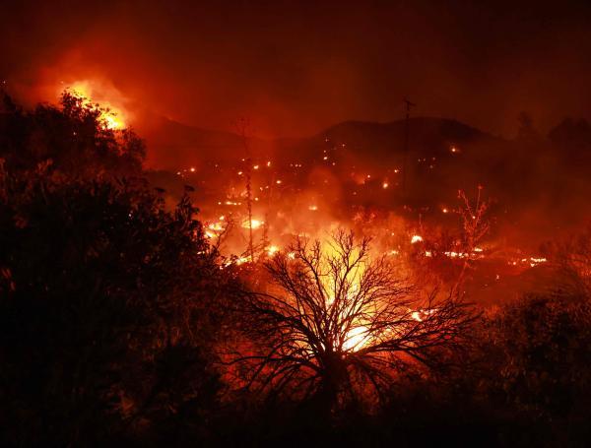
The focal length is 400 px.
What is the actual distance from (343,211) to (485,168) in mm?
22714

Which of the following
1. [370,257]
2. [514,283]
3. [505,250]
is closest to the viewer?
[370,257]

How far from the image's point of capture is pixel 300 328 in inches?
389

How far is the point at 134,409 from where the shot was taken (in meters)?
5.81

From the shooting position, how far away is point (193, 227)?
28.2 feet

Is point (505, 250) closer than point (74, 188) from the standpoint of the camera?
No

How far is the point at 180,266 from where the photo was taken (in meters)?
7.83

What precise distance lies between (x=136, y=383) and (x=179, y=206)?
12.9 ft

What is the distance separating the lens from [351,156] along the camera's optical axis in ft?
205

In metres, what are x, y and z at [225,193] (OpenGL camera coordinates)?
(-6.16, 2.67, -35.34)

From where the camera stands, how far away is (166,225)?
8.01 m

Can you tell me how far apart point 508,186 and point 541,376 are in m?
37.6

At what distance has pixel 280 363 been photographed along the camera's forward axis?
976cm

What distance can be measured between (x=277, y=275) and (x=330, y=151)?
54.0m

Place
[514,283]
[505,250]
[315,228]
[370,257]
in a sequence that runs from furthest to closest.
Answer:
[315,228] > [505,250] > [514,283] > [370,257]

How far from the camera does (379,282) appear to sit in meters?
10.5

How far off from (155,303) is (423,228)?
62.2 feet

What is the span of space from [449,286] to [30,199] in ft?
67.9

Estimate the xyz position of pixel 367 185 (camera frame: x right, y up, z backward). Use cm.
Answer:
(829, 440, -4625)

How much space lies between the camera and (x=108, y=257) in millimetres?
5945

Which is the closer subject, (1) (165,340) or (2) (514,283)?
(1) (165,340)

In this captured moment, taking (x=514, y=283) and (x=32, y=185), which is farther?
(x=514, y=283)

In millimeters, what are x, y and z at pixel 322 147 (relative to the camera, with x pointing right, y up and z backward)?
(4589, 13016, -68438)
